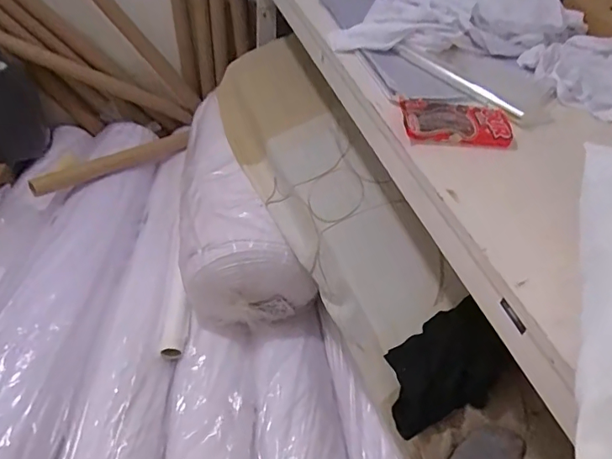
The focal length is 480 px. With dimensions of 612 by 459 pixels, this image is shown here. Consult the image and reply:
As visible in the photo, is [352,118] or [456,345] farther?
[352,118]

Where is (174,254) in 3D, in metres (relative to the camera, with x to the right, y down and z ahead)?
(-0.407, 0.077, 1.491)

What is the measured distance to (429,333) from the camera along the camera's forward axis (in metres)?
0.842

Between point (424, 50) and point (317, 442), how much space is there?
36.22 inches

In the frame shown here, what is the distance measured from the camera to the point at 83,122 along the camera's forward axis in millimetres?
2598

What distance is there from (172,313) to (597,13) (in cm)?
128.0

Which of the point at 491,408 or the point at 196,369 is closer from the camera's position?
the point at 491,408

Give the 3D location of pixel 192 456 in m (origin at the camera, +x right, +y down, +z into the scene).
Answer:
(-0.264, 0.528, 1.122)

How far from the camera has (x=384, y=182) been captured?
104.3 cm

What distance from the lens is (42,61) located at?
93.93 inches

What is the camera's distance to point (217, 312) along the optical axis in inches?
51.16

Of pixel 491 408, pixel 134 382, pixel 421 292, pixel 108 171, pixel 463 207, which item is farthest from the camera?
pixel 108 171

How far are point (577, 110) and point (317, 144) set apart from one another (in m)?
0.671

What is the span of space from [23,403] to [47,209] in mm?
736

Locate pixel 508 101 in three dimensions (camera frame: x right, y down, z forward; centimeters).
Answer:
(48.5, -30.7, 115.5)

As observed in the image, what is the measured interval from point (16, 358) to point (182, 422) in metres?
0.462

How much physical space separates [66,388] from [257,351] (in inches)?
18.81

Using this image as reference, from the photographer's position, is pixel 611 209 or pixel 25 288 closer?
pixel 611 209

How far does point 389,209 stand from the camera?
1.033m

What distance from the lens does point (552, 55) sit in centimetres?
97.6

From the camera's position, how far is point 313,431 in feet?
3.859

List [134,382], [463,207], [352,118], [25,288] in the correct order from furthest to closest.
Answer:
1. [25,288]
2. [134,382]
3. [352,118]
4. [463,207]

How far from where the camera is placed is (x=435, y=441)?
811 millimetres
